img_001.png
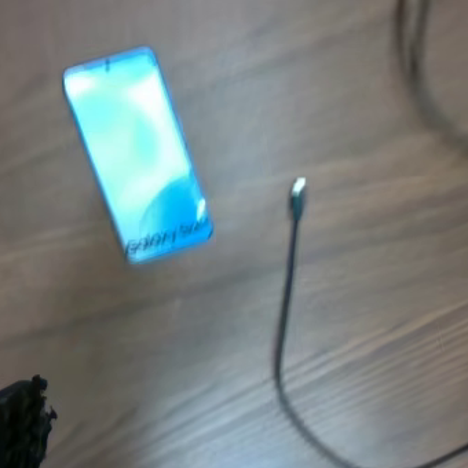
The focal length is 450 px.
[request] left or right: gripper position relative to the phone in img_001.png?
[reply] right
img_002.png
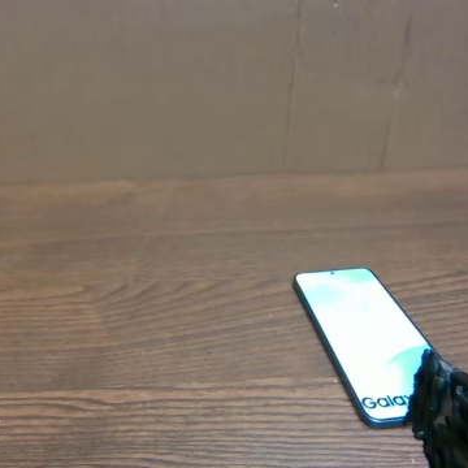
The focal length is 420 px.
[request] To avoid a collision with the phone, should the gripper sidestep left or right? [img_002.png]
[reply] left
